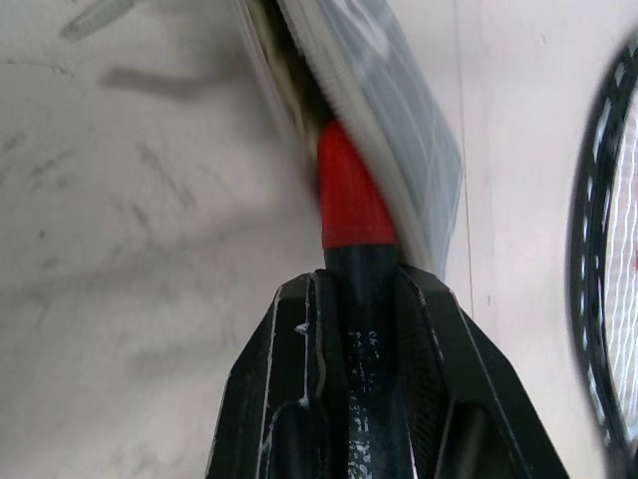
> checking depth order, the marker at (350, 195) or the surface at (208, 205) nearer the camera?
That would be the marker at (350, 195).
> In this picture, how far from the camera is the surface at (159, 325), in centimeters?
Roughly 14.6 cm from the viewpoint.
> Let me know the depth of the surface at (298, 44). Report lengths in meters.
Roughly 0.083 m.
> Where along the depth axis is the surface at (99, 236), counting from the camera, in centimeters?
It's about 13.3 cm away.
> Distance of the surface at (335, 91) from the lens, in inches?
3.3 in from the camera.
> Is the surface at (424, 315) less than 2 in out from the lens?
no
